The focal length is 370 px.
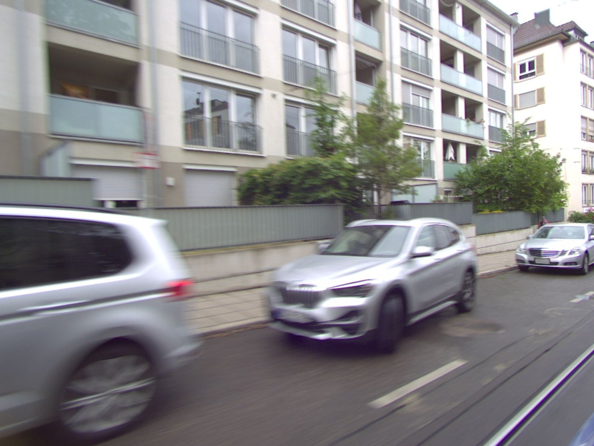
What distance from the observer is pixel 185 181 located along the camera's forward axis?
39.5ft

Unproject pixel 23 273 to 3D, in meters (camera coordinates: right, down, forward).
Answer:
(-1.75, 0.31, 2.46)

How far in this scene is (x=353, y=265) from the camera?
4632mm

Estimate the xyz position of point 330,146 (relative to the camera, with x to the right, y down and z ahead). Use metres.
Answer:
(1.20, -2.61, 13.22)

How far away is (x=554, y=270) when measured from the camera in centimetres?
1082

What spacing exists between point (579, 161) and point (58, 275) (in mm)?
37751

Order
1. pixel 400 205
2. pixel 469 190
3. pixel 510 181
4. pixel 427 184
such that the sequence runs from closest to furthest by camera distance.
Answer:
1. pixel 400 205
2. pixel 427 184
3. pixel 510 181
4. pixel 469 190

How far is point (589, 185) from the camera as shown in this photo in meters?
31.0

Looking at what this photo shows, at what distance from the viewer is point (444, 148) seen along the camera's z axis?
70.3 ft

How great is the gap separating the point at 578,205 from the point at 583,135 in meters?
5.58

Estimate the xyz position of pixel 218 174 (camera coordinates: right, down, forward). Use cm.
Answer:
(-264, -157, 1274)

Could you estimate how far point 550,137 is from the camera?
101 feet

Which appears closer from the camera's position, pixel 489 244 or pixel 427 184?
pixel 489 244

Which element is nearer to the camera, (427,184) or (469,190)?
(427,184)

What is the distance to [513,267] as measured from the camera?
11863mm

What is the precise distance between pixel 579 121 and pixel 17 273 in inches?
1510

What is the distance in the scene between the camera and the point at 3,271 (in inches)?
92.1

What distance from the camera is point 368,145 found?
11408 millimetres

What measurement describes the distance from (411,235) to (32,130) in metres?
9.41

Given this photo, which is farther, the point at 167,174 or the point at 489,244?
the point at 489,244

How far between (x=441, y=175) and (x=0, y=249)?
21.6m

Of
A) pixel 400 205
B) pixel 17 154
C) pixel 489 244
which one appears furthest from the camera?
pixel 489 244

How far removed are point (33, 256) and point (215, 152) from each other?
10.2 meters
